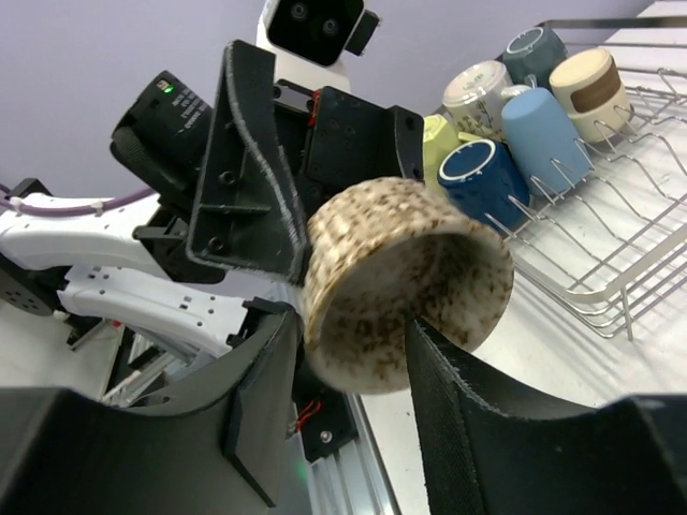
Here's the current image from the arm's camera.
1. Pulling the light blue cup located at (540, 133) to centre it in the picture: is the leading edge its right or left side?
Left
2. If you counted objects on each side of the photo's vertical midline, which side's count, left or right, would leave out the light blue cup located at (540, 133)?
Left
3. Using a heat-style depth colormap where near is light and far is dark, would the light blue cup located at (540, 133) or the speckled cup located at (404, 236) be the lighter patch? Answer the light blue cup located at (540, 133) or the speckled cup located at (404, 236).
The speckled cup
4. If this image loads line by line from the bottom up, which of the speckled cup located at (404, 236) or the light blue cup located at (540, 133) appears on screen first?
The speckled cup
